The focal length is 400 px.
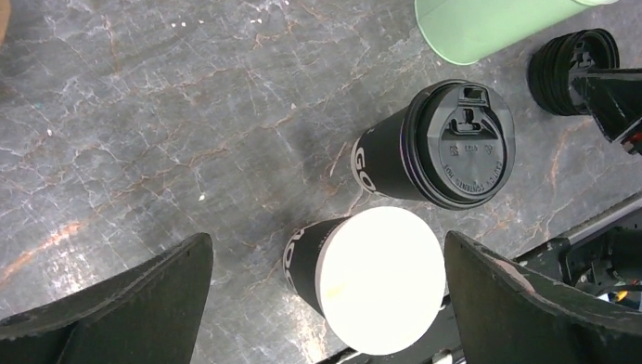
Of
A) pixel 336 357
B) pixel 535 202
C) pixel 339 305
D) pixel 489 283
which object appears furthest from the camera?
pixel 535 202

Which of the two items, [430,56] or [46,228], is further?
[430,56]

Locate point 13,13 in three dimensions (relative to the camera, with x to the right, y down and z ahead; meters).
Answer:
(-0.201, -0.110, 0.267)

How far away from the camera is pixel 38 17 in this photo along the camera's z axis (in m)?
0.27

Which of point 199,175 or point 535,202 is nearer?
point 199,175

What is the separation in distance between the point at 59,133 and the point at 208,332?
174 millimetres

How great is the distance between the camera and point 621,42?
0.55 meters

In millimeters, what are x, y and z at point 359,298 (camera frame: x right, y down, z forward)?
(22, 68, 231)

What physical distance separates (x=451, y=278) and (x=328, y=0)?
0.30m

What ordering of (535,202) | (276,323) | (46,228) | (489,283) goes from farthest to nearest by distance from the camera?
(535,202), (276,323), (46,228), (489,283)

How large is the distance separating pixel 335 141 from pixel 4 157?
0.775 ft

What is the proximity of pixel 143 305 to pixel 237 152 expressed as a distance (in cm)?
23.2

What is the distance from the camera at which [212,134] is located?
313mm

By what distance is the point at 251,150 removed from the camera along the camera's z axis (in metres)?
0.32

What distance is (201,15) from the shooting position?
31.6cm

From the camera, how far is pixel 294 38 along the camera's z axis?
1.136ft

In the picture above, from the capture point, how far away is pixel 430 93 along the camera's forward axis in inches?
10.28

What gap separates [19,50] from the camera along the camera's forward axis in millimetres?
267

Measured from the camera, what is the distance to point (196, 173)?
0.31 meters

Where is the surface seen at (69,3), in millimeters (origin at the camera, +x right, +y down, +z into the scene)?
(-173, -123, 281)

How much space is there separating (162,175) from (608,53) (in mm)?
483

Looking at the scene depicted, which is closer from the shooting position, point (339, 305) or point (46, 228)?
point (339, 305)

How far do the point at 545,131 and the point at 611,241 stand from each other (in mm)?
163
